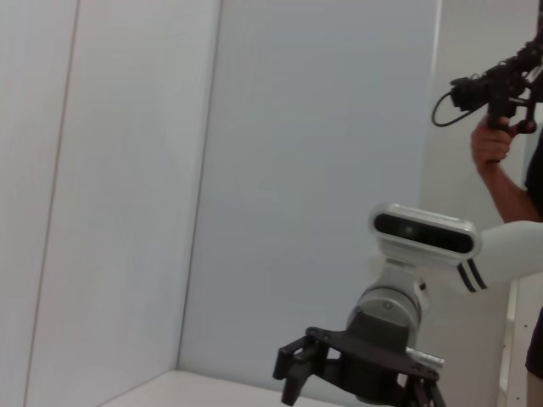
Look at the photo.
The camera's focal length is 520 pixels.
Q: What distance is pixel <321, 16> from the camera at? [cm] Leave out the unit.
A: 85.7
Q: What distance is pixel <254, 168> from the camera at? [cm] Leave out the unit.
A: 87.7
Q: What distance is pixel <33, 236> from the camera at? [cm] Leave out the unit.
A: 55.6
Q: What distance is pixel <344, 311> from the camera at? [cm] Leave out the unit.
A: 83.3
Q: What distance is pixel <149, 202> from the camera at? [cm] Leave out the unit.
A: 76.3
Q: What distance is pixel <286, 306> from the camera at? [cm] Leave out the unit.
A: 85.6
